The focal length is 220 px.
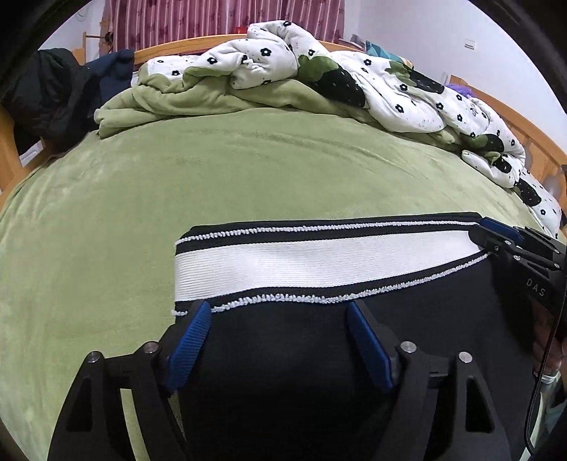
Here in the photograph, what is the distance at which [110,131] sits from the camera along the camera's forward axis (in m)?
0.383

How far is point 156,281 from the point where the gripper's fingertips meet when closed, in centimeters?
9.4

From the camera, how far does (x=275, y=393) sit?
8.2 centimetres

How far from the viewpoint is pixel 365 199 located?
0.233 metres

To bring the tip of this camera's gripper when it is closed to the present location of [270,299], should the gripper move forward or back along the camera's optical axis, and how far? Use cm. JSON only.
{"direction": "back", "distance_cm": 2.2}

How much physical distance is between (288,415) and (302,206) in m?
0.179

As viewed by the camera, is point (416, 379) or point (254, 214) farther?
point (254, 214)

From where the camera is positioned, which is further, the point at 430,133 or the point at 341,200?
the point at 430,133

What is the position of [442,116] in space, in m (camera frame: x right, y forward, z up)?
(0.498, 0.436, 0.398)

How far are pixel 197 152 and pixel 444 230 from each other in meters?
0.322

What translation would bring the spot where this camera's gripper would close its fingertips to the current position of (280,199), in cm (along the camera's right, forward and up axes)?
(0.0, 8.8, 8.2)

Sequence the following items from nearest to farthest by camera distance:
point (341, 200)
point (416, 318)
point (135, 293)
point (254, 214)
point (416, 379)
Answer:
point (416, 379), point (416, 318), point (135, 293), point (254, 214), point (341, 200)

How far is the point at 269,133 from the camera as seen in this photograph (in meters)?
0.342

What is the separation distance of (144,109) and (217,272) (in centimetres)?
56.1

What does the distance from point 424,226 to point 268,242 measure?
0.125 meters

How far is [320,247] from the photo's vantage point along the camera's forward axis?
126 millimetres

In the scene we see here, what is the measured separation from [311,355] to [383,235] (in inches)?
3.61

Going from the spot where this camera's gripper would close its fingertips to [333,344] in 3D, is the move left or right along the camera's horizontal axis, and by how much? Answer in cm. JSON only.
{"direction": "right", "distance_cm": 2.6}

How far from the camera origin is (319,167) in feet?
0.887

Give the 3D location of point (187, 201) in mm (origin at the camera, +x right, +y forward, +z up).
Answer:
(-95, 207, 45)

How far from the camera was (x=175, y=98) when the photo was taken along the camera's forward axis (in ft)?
1.275

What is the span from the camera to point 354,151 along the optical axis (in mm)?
325

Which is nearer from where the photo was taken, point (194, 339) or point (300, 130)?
point (194, 339)

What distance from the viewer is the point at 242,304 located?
0.350 feet

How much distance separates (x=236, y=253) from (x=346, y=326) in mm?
71

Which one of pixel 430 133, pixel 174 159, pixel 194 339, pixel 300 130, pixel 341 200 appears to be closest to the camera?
pixel 194 339

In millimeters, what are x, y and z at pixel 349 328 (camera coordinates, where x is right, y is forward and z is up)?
(35, 101, -42)
